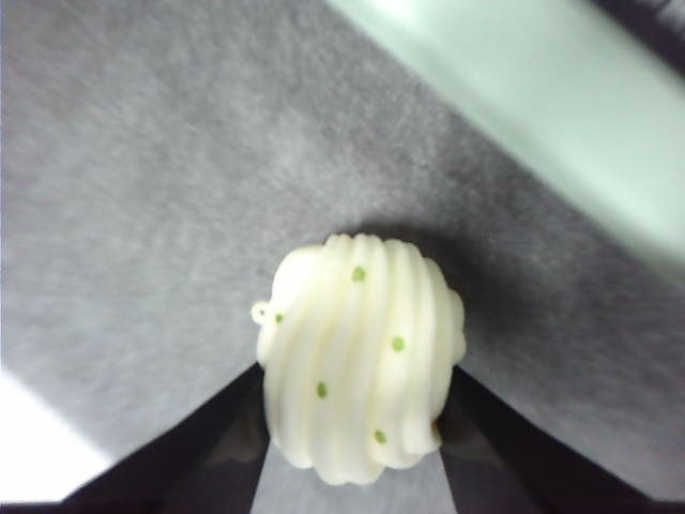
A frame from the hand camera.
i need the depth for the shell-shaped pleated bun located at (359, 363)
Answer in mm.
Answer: 94 millimeters.
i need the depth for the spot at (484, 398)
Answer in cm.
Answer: 9.6 centimeters.
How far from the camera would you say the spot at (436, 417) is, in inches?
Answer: 3.8 inches.
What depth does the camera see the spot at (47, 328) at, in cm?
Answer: 14.5 centimeters.
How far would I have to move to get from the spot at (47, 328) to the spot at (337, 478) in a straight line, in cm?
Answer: 10.3 centimeters.
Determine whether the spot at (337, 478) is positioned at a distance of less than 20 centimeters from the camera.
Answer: Yes.
